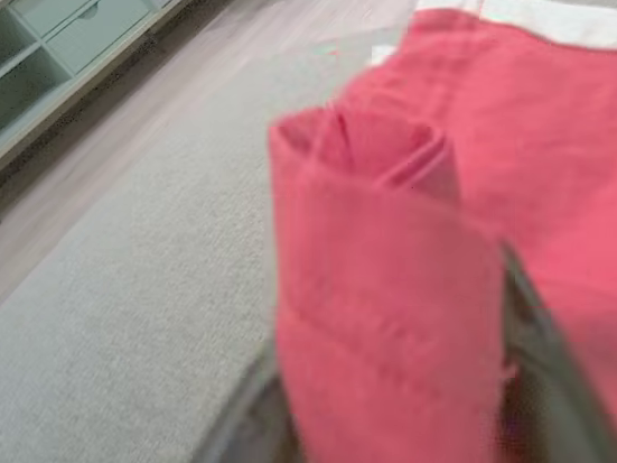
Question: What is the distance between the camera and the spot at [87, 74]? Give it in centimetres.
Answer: 210.0 centimetres

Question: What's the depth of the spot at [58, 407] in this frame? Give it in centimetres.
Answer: 30.5 centimetres

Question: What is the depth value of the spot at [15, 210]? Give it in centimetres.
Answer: 198.7 centimetres

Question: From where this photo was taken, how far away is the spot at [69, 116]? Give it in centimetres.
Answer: 250.5 centimetres

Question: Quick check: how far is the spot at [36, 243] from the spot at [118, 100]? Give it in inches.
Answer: 32.5 inches

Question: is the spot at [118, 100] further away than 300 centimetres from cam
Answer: no

